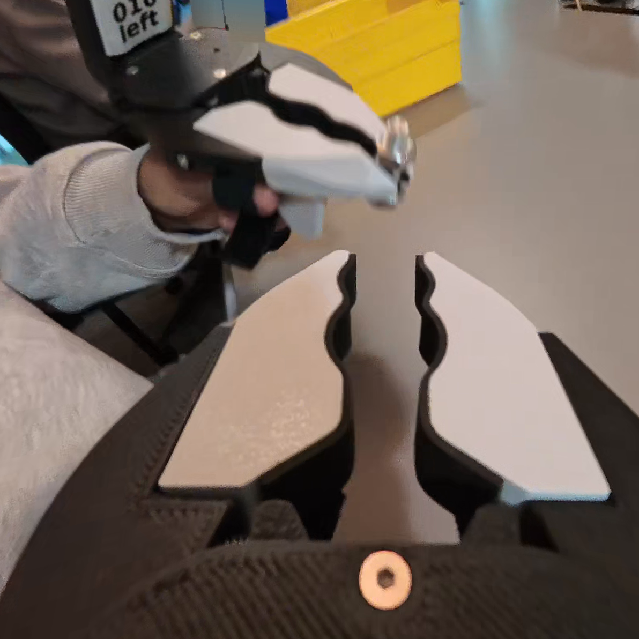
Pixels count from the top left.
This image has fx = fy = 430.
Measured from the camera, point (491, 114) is 0.42 m away.
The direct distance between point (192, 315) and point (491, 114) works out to 1.30 m.
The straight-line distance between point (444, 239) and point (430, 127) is 0.21 m.
